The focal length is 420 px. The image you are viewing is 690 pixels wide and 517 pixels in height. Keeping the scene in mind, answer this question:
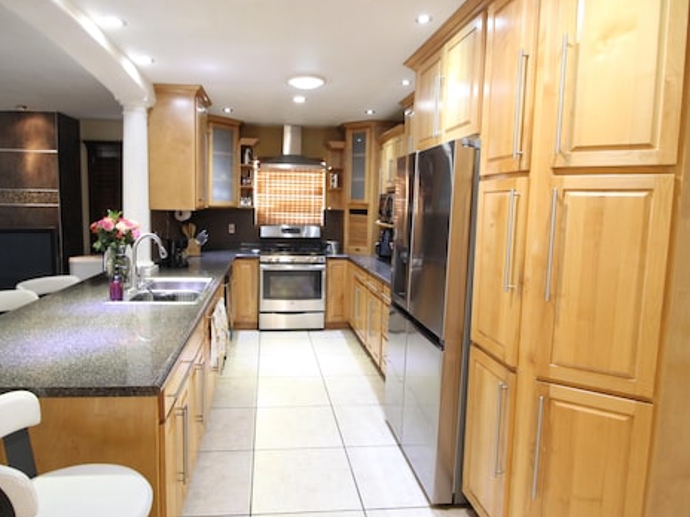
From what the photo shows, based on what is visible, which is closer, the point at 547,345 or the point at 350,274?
the point at 547,345

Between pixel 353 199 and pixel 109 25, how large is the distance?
10.6 ft

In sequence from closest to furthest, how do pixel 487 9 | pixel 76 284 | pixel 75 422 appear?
pixel 75 422, pixel 487 9, pixel 76 284

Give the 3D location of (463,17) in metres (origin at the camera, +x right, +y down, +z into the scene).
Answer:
(0.55, -1.16, 2.09)

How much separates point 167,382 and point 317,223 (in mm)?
3810

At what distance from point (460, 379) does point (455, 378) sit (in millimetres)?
21

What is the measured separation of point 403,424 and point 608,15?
2134 mm

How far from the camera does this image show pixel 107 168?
499 cm

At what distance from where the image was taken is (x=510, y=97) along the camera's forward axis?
1.71 meters

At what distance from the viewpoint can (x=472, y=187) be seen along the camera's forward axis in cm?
196

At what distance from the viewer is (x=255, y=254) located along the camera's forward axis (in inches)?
186

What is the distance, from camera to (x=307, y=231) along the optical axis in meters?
5.17

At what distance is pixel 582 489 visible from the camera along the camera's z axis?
63.1 inches

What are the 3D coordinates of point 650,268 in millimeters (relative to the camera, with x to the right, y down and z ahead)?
(956, 29, 1463)

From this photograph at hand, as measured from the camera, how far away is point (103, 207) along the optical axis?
504 centimetres

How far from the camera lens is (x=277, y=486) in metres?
2.17

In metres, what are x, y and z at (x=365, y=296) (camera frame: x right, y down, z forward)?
(0.17, 0.37, 4.19)

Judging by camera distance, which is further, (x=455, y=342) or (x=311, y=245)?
(x=311, y=245)

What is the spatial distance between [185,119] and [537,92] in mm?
2867

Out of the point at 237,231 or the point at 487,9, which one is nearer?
the point at 487,9

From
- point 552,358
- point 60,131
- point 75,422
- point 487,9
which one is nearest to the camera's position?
point 75,422

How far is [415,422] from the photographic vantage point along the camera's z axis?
7.73ft

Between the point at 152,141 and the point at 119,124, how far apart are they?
2014 millimetres
